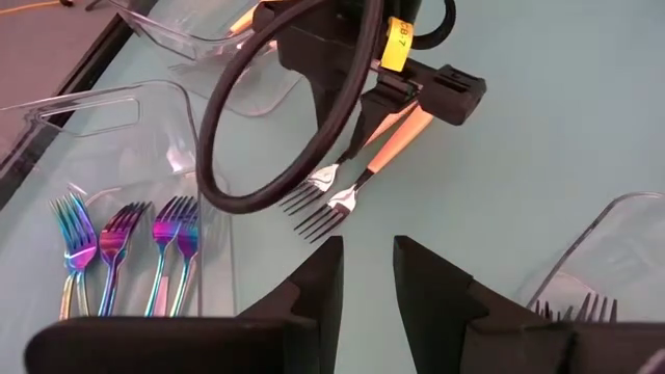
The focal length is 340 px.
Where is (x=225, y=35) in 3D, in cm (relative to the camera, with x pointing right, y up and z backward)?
(-13.8, 19.4, -41.9)

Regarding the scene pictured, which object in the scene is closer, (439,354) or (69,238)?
(439,354)

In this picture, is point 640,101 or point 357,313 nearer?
point 357,313

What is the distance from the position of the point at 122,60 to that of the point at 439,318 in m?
0.488

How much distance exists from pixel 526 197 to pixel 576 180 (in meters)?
0.051

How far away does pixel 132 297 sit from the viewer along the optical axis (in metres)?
0.271

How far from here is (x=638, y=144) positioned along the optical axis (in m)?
0.314

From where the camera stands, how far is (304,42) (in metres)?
0.203

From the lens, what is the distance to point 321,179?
0.318 meters

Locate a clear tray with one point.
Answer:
(157, 115)

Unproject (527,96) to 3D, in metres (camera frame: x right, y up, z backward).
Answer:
(0.200, 0.099, -0.349)

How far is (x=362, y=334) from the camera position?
254mm

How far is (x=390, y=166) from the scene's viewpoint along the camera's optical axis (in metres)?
0.321

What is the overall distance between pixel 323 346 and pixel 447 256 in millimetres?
238

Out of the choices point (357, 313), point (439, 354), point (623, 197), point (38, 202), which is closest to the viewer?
point (439, 354)

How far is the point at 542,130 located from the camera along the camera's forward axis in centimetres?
32.8

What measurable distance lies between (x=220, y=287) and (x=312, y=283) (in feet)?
0.764

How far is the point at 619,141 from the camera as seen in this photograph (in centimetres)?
31.6
